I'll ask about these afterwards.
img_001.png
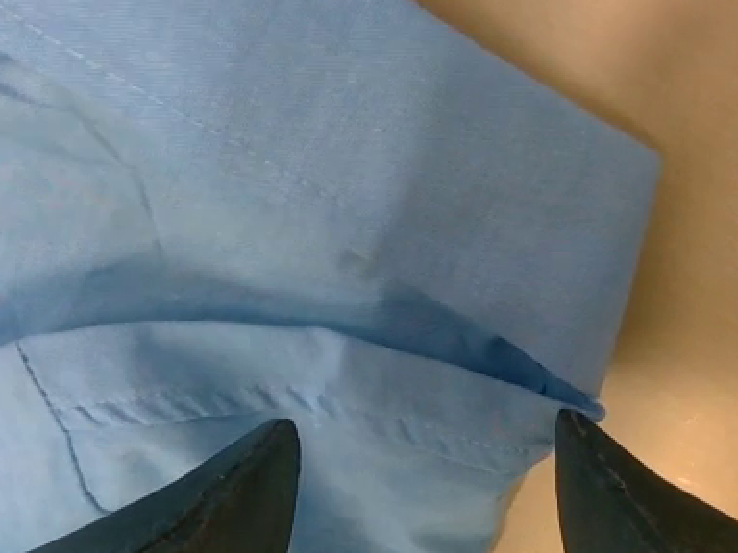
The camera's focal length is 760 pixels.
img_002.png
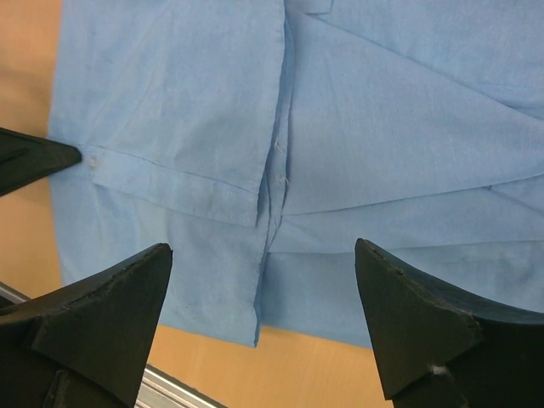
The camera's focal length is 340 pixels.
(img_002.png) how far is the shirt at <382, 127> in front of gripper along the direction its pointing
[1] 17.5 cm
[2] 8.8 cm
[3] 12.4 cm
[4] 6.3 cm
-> 2
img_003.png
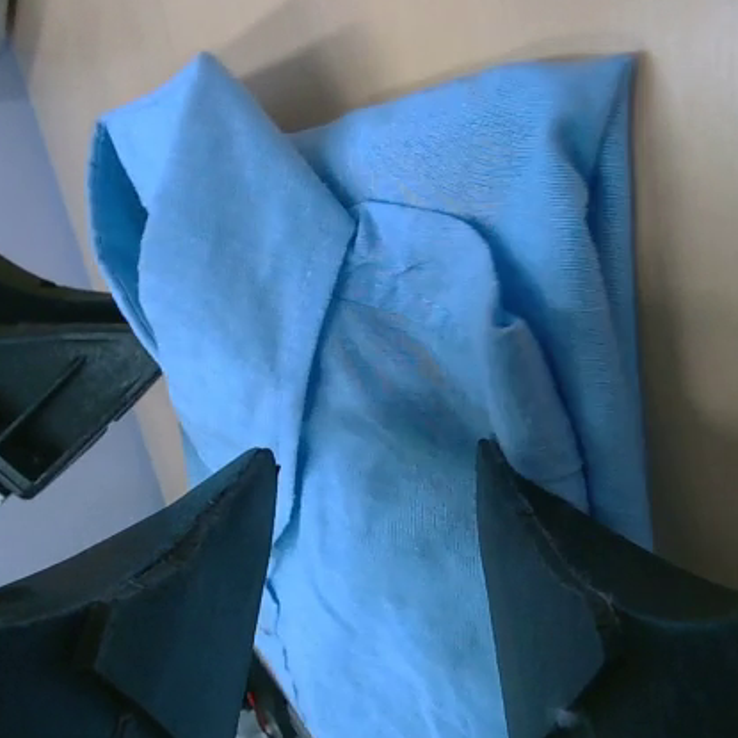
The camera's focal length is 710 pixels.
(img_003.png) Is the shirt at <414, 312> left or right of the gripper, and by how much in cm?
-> Right: 0.8 cm.
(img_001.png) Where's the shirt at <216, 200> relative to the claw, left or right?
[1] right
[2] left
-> 2
